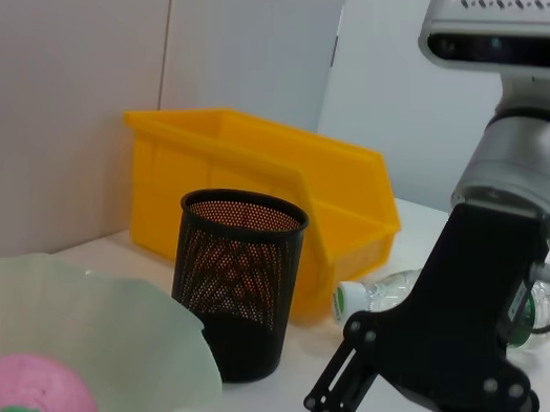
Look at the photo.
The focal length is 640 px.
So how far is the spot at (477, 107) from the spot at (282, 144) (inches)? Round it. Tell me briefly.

Estimated: 16 inches.

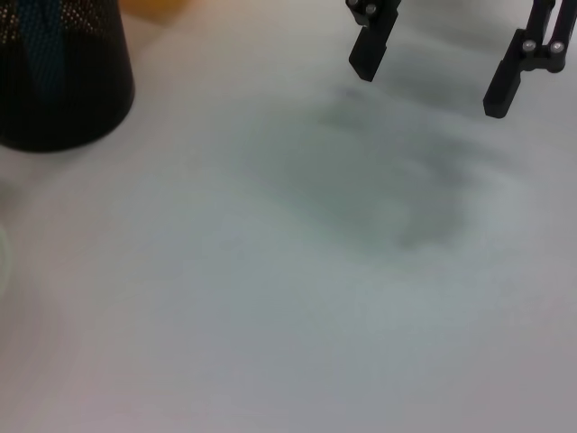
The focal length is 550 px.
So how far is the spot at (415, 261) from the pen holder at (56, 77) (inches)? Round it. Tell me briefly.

Estimated: 7 inches.

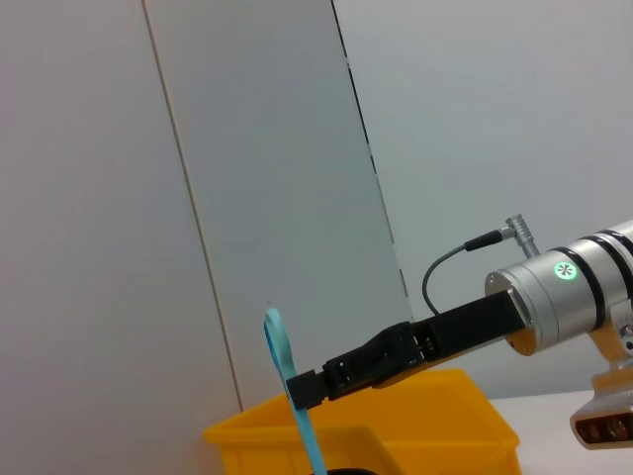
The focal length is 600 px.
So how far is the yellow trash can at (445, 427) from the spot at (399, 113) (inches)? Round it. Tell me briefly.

Estimated: 21 inches.

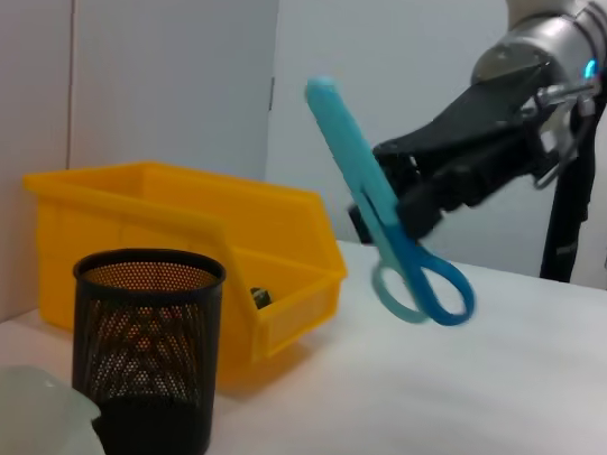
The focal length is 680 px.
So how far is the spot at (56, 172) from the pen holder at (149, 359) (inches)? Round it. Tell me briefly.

Estimated: 9 inches.

